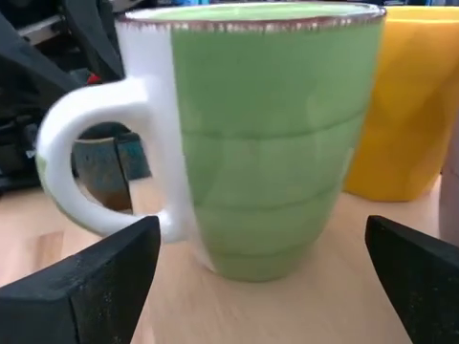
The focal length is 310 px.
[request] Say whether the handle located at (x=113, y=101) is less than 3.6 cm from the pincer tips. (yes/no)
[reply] No.
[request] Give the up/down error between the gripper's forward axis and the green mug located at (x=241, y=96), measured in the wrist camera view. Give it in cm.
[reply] 4.6 up
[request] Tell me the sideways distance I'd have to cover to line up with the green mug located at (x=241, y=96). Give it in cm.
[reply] 1.0 left
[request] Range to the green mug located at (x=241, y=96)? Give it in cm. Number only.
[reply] 8.1
